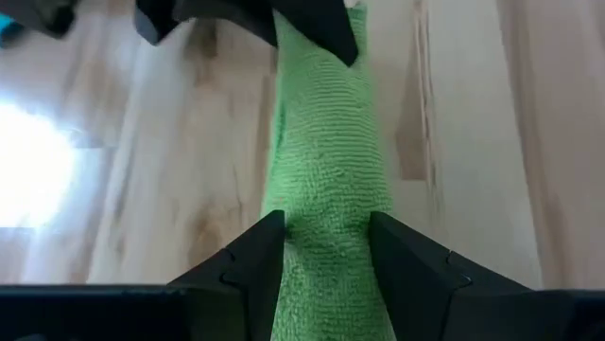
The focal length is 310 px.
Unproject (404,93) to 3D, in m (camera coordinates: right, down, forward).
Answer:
(0.051, -0.042, 0.159)

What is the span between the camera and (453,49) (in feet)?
0.53

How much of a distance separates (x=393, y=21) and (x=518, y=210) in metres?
0.12

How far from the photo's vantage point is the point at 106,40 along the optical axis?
0.681 ft

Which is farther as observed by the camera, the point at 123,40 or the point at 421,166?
the point at 123,40

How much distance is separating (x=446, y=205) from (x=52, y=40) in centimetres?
28.0

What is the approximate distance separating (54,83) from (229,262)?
0.726ft

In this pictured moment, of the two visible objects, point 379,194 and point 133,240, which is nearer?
point 379,194

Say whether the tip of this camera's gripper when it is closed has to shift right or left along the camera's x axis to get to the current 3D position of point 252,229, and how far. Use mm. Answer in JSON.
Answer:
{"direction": "left", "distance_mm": 25}

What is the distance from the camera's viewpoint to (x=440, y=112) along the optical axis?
153 millimetres

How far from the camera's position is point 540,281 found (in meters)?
0.13

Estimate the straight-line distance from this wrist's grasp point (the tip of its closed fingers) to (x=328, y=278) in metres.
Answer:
0.02

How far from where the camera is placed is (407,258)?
0.08m

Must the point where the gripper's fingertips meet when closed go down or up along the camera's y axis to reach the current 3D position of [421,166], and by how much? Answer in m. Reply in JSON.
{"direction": "up", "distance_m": 0.023}

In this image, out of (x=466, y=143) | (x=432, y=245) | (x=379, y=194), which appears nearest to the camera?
(x=432, y=245)

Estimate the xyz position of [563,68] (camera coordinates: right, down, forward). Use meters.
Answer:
(0.126, -0.051, 0.148)

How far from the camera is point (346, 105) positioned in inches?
4.76

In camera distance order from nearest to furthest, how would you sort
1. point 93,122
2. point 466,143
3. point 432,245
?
point 432,245, point 466,143, point 93,122

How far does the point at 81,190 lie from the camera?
17.8 cm

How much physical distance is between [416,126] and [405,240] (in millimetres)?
88

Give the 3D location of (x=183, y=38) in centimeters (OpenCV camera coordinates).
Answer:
(-7.8, -8.7, 19.5)

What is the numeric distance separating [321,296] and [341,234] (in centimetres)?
2.1

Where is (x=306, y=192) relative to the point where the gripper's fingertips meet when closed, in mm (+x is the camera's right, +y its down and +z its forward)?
(-10, -12, 0)

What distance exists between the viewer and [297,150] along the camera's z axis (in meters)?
0.12

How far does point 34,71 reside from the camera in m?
0.21

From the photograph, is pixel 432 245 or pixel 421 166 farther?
pixel 421 166

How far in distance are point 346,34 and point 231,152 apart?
84 mm
